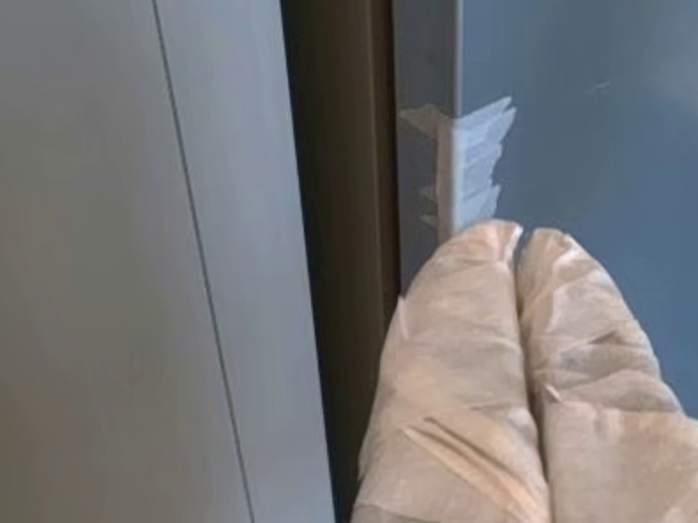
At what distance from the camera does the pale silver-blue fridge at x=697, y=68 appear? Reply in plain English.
The pale silver-blue fridge at x=697, y=68 sits about 68.9cm away.
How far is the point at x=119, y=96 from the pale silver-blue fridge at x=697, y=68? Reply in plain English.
It's about 35.9cm.
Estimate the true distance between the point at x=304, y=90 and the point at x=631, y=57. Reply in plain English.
My estimate is 17.9cm.
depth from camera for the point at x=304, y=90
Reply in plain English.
It's roughly 61.5cm from the lens.
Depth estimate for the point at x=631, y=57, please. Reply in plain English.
63.0cm.
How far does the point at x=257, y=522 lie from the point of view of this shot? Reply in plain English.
I'd say 75.8cm.
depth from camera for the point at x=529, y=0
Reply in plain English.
54.3cm from the camera.
